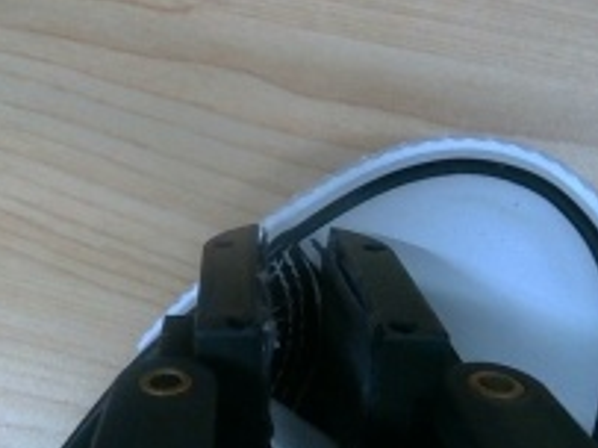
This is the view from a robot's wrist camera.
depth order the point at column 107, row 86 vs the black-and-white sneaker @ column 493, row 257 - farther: The point at column 107, row 86
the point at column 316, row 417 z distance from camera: 101 mm
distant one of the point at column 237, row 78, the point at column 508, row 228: The point at column 237, row 78
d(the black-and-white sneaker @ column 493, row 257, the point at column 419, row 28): 78 mm
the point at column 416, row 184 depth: 127 mm
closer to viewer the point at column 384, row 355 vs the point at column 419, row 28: The point at column 384, row 355
